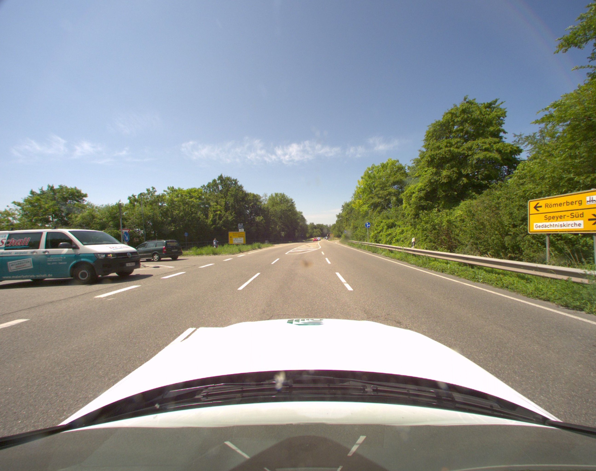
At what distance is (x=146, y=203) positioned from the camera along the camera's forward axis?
37.3m

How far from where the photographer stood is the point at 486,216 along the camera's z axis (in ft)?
33.2

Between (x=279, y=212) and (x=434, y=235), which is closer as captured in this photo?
(x=434, y=235)

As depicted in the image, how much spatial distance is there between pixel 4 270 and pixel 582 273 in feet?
51.2

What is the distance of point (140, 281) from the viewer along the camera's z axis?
7.82 metres

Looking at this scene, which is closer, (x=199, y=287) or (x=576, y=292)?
(x=576, y=292)

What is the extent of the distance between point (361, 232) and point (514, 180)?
22.2 m

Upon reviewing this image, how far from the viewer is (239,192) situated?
152 ft

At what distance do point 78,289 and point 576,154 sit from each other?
15627 millimetres

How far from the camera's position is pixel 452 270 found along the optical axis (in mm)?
8159

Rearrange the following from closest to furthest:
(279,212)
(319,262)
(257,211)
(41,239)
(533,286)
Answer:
(533,286)
(41,239)
(319,262)
(257,211)
(279,212)

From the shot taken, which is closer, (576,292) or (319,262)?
(576,292)

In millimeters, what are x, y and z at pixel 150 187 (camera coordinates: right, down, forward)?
(-25613, -7817, 37726)

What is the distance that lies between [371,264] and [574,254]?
654 cm

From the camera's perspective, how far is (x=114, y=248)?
26.4ft

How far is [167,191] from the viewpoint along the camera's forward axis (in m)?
41.1

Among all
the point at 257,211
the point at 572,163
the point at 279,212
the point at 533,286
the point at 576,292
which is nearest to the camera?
the point at 576,292

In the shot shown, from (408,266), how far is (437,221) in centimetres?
481

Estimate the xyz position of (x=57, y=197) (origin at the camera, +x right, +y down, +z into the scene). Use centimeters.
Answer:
(-3342, -490, 3051)

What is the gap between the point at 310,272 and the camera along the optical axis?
8960 mm

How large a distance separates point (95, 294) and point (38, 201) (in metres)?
35.8

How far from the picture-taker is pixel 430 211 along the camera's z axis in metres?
16.9

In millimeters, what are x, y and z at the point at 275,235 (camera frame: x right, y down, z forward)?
(-7857, 369, 65652)
